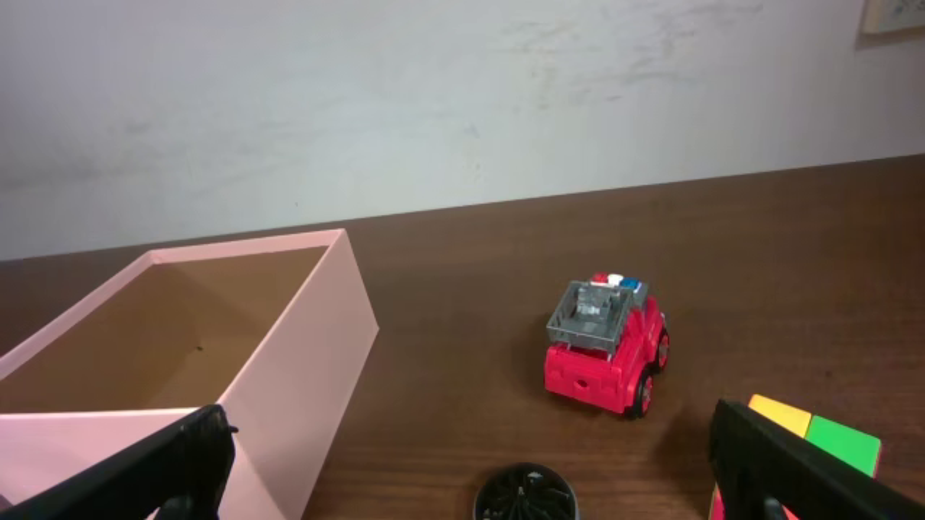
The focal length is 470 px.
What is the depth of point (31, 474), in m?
0.26
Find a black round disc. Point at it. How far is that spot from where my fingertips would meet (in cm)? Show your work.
Where the fingertips would meet: pixel (457, 430), depth ≈ 9.5 cm
Black round disc: pixel (528, 497), depth ≈ 23.6 cm
Ahead = object depth − fingertip depth = 23.6 − 9.5 = 14.1 cm
Right of the fingertips ≈ 3.6 cm
Down from the fingertips ≈ 8.6 cm
Distance = √(ahead² + right² + down²) = √(14.1² + 3.6² + 8.6²) = 16.9 cm
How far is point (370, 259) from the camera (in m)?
0.55
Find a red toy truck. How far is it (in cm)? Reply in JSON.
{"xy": [607, 343], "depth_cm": 25.1}
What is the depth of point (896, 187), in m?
0.48
